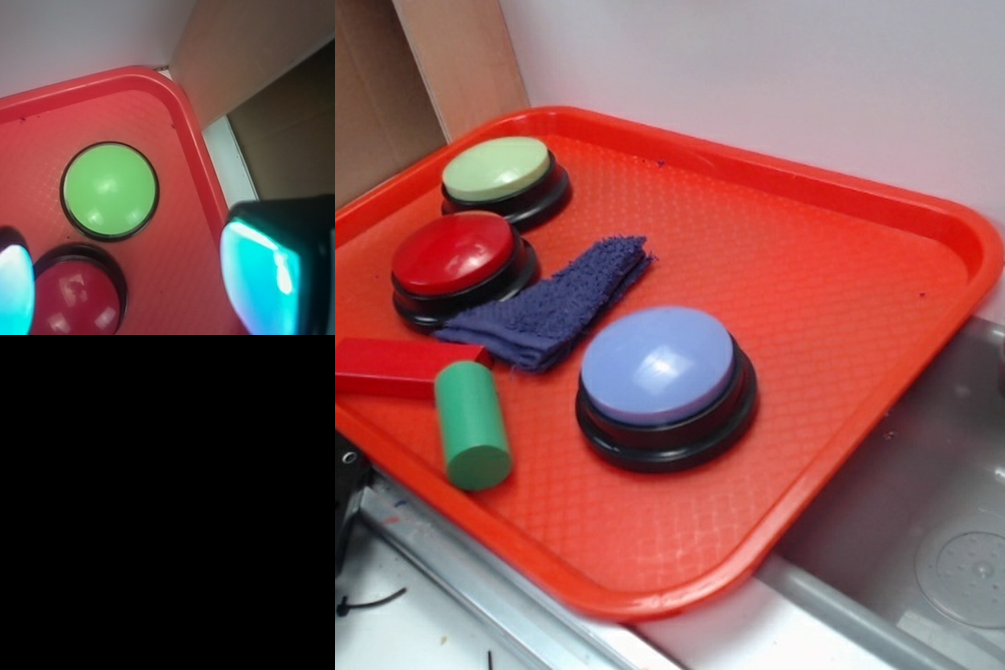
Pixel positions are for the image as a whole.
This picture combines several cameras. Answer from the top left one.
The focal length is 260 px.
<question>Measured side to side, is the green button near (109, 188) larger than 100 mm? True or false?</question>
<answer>False.</answer>
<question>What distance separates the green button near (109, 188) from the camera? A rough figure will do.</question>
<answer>About 207 mm.</answer>
